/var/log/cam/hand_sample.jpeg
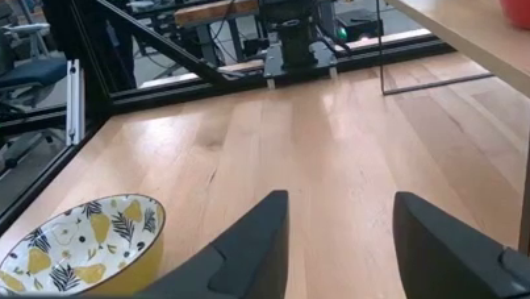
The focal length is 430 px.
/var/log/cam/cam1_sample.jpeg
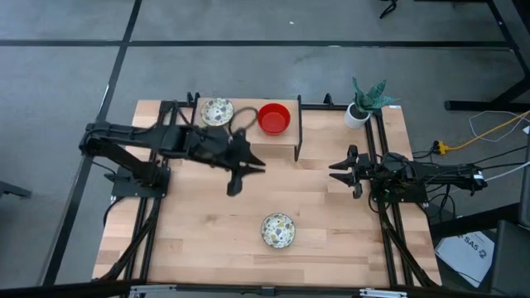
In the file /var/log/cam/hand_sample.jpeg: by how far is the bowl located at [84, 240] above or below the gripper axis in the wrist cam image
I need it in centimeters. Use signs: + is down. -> 14.4
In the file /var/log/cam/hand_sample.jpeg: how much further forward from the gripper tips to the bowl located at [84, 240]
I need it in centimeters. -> 22.0
